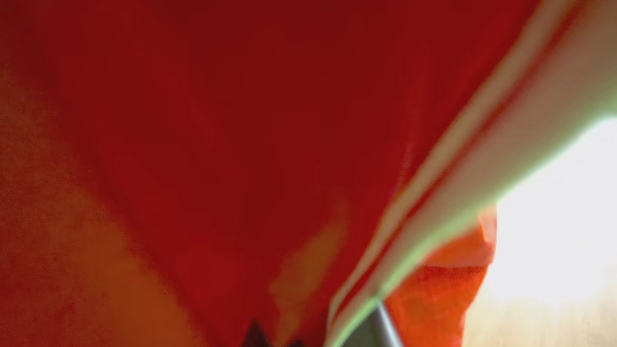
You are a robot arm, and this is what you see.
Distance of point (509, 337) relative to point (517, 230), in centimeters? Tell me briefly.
It's about 43.9 cm.
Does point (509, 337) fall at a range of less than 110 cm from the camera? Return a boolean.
true
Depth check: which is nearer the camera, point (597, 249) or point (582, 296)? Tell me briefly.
It looks like point (582, 296) is nearer.
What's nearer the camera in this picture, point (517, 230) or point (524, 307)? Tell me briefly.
Point (524, 307) is nearer the lens.
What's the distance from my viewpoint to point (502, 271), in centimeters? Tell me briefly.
Close to 86.9 cm.
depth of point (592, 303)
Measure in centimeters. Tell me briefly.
It's about 79.0 cm away.
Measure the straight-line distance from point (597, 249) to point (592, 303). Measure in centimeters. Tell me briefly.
~28.3 cm
